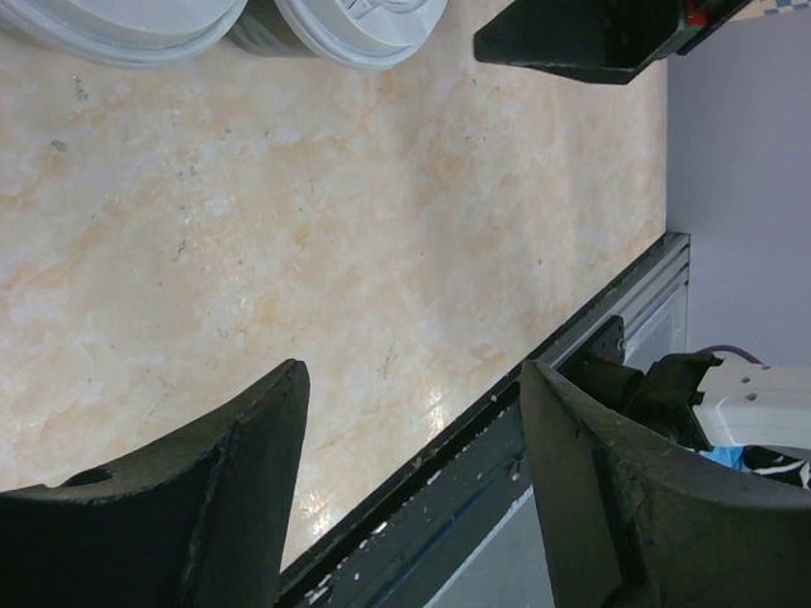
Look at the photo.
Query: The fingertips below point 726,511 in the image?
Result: No.
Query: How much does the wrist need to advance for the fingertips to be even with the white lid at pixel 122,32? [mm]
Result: 72 millimetres.
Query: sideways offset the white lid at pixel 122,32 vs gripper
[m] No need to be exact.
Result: Left: 0.08 metres.
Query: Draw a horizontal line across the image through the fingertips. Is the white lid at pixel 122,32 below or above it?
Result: Above.
